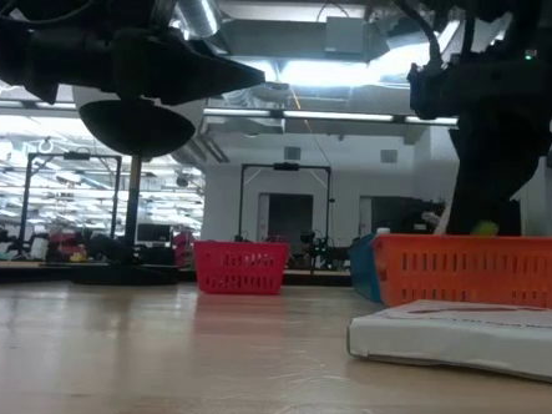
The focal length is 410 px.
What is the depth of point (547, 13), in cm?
28.3
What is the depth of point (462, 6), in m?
0.298
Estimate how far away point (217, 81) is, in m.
0.363
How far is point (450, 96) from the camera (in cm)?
24.4
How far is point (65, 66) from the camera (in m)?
0.371
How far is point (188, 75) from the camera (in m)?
0.361
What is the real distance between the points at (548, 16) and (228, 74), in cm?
25.4
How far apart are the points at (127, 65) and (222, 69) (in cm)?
8.2
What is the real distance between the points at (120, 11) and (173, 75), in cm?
8.1
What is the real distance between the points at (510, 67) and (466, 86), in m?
0.079
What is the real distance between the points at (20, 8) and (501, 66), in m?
0.416
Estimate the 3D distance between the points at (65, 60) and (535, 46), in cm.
39.0
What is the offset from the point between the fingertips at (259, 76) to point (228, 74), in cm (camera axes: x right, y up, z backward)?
-2.3, -0.8, 2.9
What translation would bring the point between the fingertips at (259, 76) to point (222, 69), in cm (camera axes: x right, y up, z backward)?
-2.8, -0.5, 3.2
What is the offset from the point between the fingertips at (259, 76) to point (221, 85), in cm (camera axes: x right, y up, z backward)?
-3.1, -1.8, 2.7
